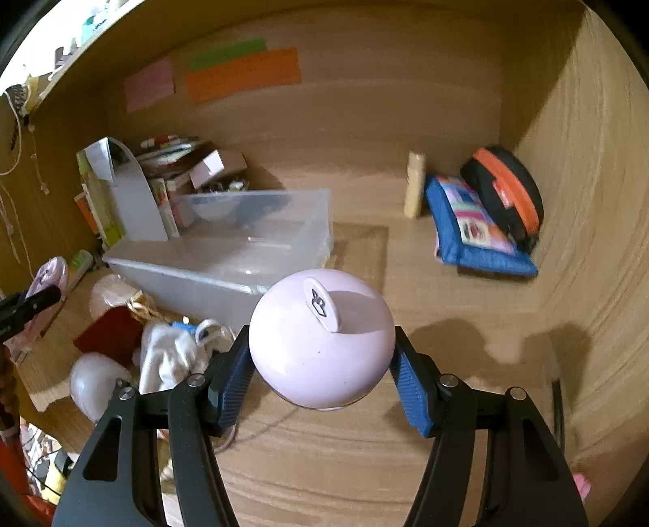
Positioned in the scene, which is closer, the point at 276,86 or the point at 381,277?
the point at 381,277

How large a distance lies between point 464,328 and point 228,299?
21.8cm

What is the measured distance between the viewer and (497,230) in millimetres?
233

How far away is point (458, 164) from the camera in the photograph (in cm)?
33.6

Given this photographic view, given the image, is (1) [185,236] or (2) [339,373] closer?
(2) [339,373]

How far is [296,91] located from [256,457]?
0.445m

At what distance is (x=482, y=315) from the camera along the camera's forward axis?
0.716 ft

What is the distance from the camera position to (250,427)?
15.8 cm

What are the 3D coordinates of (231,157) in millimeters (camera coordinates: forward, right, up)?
(361, -146, 182)

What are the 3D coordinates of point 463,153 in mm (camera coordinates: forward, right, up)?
(322, 229, 185)

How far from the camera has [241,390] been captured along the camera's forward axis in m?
0.082

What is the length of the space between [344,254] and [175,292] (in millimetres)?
203

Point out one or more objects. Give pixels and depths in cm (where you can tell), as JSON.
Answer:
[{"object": "blue pouch", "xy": [474, 231], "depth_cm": 23.0}, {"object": "wooden desk", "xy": [446, 283], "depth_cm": 25.9}, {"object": "clear plastic bin", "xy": [243, 243]}, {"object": "round pink case", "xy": [320, 344], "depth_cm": 8.1}, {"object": "white drawstring bag", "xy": [170, 357], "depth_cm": 14.1}]

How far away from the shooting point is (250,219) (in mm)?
342

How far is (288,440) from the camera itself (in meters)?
0.150

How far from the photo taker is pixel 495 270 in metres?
0.220

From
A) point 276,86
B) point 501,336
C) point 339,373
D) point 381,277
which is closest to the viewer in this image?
point 339,373

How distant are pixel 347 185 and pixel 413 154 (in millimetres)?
130
